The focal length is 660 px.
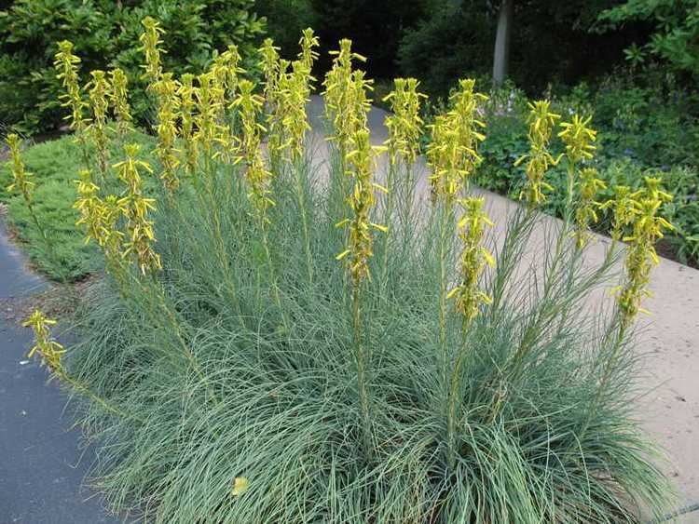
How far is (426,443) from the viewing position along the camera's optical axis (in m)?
2.47

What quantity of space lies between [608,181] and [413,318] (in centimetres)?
380

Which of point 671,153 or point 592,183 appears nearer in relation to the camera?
point 592,183

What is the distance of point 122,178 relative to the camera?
95.3 inches

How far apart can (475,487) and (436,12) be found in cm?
1448

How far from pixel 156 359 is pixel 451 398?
1.50 meters

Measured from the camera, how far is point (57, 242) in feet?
16.1

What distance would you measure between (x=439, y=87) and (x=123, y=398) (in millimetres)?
10485

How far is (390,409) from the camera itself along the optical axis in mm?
2674

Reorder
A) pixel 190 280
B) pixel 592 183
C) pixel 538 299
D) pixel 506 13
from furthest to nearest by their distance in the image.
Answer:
pixel 506 13
pixel 190 280
pixel 538 299
pixel 592 183

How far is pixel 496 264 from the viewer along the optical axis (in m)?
2.48

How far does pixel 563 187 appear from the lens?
18.7 feet

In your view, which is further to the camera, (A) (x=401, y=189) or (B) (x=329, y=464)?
(A) (x=401, y=189)

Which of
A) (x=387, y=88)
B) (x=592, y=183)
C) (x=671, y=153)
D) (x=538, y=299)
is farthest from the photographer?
(x=387, y=88)

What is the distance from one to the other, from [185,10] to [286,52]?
32.6 feet

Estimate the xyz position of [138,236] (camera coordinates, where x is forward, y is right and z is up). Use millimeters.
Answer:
(2488, -792, 94)

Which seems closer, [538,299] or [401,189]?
[538,299]

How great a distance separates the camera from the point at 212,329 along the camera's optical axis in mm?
3113

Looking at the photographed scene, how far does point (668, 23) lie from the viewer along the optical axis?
690 cm

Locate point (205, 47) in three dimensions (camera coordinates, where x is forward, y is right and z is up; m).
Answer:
(8.08, -1.75, 2.61)

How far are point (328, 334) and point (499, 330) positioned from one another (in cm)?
73

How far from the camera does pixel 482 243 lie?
10.6ft

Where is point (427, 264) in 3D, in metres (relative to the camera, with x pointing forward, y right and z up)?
(3.20, 0.38, -0.01)
